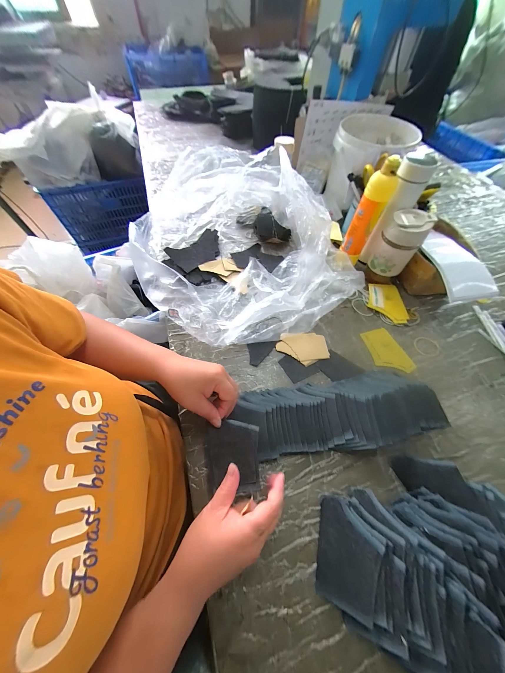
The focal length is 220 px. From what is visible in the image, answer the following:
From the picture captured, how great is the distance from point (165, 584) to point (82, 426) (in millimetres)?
177

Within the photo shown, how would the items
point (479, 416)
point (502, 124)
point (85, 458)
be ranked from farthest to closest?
point (502, 124)
point (479, 416)
point (85, 458)

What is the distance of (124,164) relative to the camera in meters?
1.049

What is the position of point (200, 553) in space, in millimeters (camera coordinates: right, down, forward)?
(-53, 223, 227)

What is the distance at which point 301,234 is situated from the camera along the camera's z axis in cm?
42.8

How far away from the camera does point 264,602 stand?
26.6cm

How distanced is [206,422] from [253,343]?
174 millimetres

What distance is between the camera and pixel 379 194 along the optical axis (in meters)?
0.443

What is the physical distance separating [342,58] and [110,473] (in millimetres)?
1043

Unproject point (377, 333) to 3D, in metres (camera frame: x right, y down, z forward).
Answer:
(0.272, -0.005, 0.478)

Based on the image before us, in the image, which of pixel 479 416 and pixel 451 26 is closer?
pixel 479 416

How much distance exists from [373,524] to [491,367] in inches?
15.67

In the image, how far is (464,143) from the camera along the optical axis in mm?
1618

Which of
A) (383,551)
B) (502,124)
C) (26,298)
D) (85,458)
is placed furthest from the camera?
(502,124)

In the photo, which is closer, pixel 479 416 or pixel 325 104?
pixel 479 416

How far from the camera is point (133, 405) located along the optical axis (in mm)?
276

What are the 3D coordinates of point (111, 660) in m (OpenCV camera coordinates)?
(-0.116, 0.266, 0.181)

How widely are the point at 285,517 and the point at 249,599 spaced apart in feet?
0.303

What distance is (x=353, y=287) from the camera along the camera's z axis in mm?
442

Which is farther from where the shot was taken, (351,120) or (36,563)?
(351,120)

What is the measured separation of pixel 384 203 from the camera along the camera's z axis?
1.460 ft

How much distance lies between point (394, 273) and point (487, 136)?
224.8cm

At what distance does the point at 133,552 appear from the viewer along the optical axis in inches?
8.38
